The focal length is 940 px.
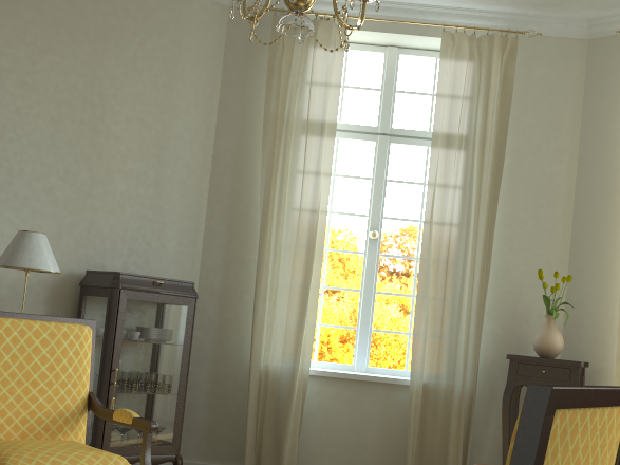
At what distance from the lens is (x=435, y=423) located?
6569 millimetres

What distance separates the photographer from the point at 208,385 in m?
6.84

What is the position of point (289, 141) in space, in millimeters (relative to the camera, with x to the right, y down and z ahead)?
(-144, -661, 6850)

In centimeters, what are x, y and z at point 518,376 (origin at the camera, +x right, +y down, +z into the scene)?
(142, 99, 633)

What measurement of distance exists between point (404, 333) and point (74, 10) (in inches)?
129

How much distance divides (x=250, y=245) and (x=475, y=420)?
2.08 m

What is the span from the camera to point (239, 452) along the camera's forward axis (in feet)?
22.2

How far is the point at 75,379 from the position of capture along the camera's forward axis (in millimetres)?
4170

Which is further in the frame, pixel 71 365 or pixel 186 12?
pixel 186 12

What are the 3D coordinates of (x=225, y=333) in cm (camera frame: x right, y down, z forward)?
(-62, 74, 687)

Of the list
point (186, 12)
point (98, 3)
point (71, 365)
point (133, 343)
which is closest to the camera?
point (71, 365)

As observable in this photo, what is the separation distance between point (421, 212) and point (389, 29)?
4.59 feet

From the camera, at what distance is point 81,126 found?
20.8ft

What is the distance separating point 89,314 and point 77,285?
0.31m

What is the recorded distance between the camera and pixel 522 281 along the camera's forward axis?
6789mm

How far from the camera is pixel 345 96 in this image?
7338 millimetres

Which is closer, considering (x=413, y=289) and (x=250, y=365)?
(x=250, y=365)

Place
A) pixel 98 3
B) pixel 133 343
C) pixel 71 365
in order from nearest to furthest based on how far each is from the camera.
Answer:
pixel 71 365
pixel 133 343
pixel 98 3

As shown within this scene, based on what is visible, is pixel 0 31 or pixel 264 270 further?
pixel 264 270

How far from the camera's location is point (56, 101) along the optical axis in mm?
6209

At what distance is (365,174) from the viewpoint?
7.26 m

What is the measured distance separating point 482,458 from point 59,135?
369 cm

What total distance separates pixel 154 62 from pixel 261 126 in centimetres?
90
